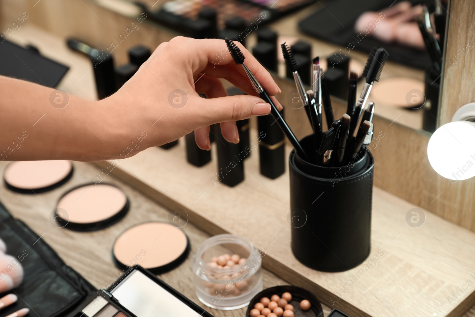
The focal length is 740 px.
| real distance the black brush holder cup at (x=330, y=211) to the pressed powder compact at (x=151, y=247) | 19.0 cm |
| camera range to the clear plastic jar with lid at (x=227, y=272) | 61.9 cm |
| range offset the pressed powder compact at (x=151, y=247) behind the makeup brush set in holder at (x=328, y=168) | 12.0 cm |
| distant one of point (x=309, y=253), the black cosmetic tube at (x=271, y=147) | the black cosmetic tube at (x=271, y=147) |
| the black brush holder cup at (x=330, y=211)-point (x=222, y=10) closer to camera | the black brush holder cup at (x=330, y=211) |
| measured depth of point (x=249, y=198) | 72.6 cm |
| distance from camera to point (x=463, y=250) | 64.0 cm |
